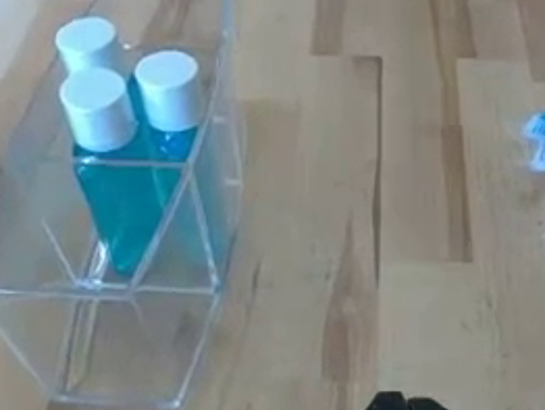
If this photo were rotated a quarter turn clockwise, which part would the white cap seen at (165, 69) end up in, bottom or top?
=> top
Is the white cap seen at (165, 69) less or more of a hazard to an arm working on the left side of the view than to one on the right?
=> more
